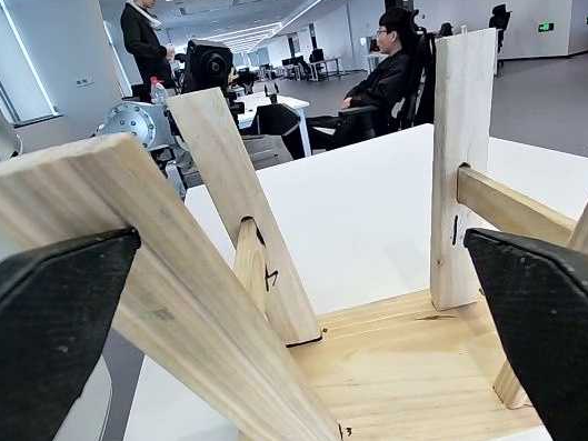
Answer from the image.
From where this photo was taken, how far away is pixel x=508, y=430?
Pixel x=508, y=430 sits about 19.9 centimeters away.
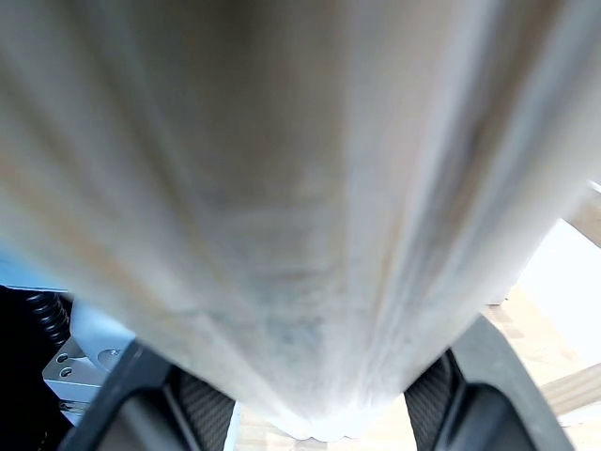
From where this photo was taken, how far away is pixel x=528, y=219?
Pixel x=528, y=219 sits about 5.0 centimeters away.
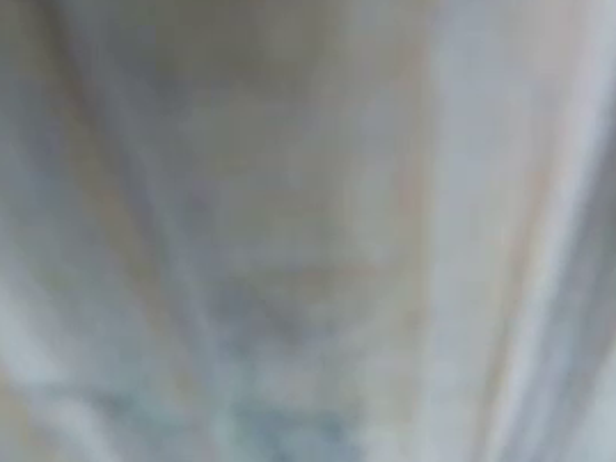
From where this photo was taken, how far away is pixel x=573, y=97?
Pixel x=573, y=97 sits about 4.4 centimeters away.
